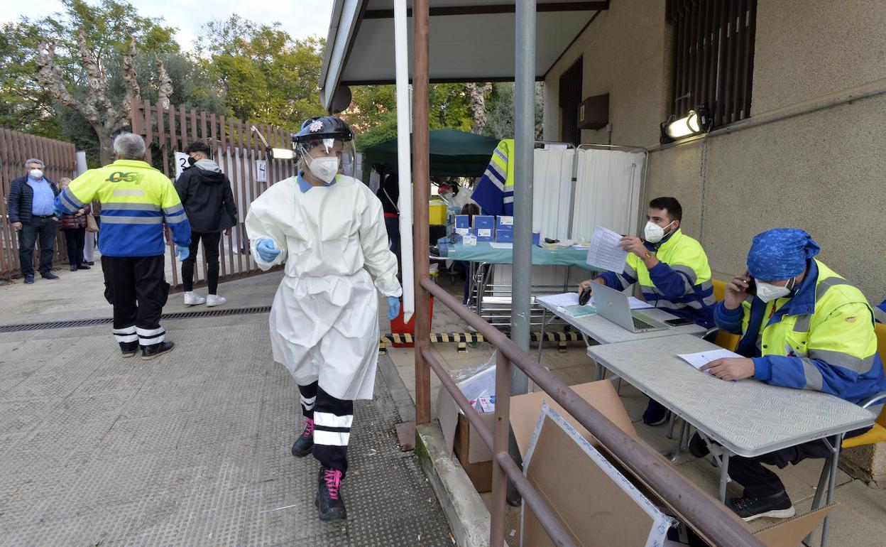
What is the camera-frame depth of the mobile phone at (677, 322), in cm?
285.4
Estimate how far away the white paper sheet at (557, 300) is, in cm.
328.9
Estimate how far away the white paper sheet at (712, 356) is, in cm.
211.3
